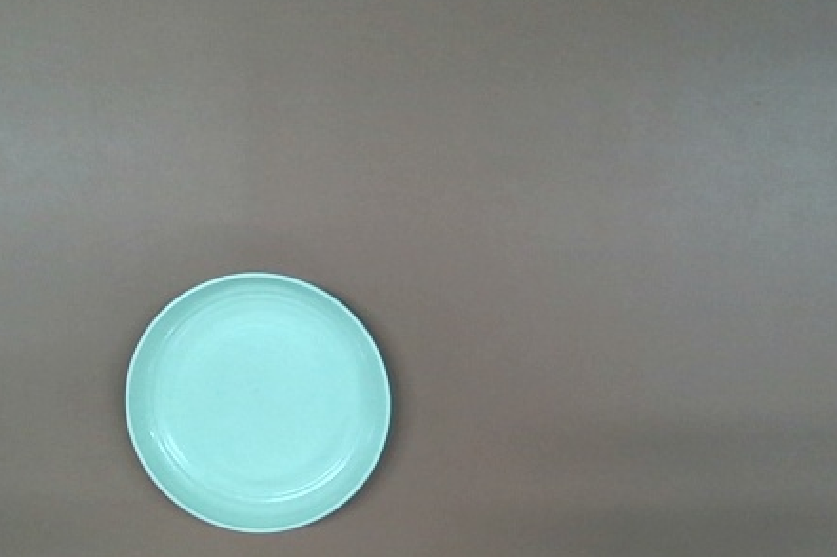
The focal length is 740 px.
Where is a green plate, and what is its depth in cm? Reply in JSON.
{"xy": [257, 402], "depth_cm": 57.1}
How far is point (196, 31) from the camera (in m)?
0.54
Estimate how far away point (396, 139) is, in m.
0.55
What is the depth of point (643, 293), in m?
0.56
